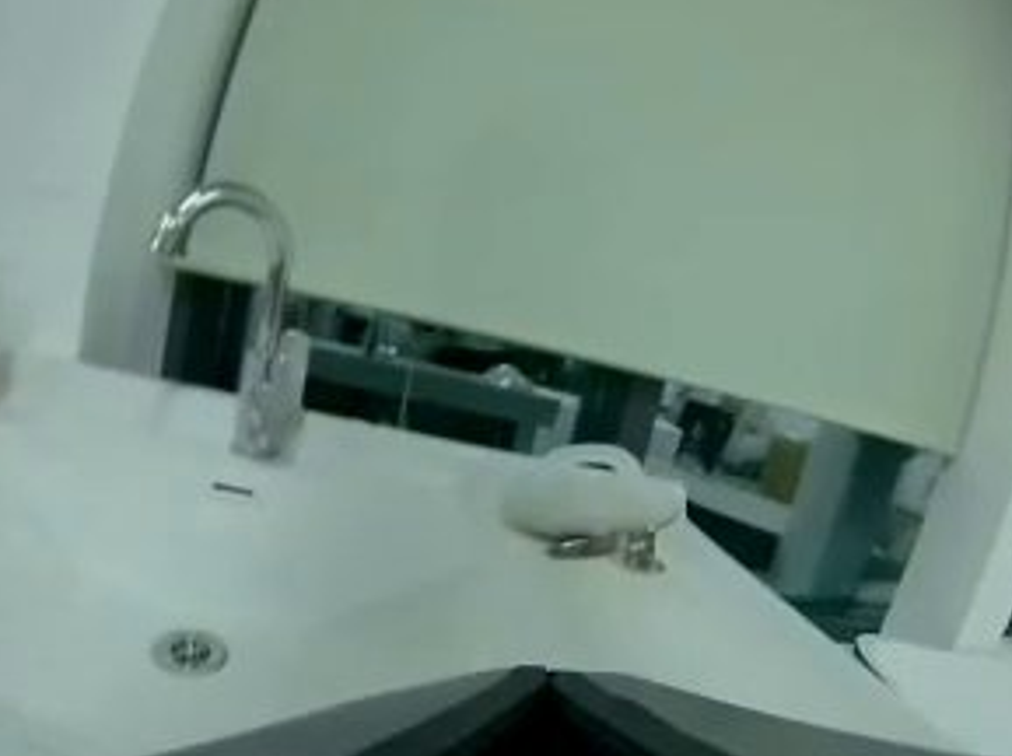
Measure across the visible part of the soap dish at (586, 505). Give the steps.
True size ~ 19.3 cm
Opposite edges: (506, 488), (686, 518)
Size in pixels = sqrt((686 - 506)**2 + (518 - 488)**2) = 182 px
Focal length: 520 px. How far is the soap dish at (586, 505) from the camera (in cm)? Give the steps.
Distance from the camera = focal length * true size / size in pixels = 520 * 19.3 / 182 = 55.1 cm
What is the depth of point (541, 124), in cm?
74.2
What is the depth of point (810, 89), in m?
0.801
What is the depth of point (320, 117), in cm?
68.6
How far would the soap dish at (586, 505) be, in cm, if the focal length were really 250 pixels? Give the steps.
Distance from the camera = focal length * true size / size in pixels = 250 * 19.3 / 182 = 26.5 cm
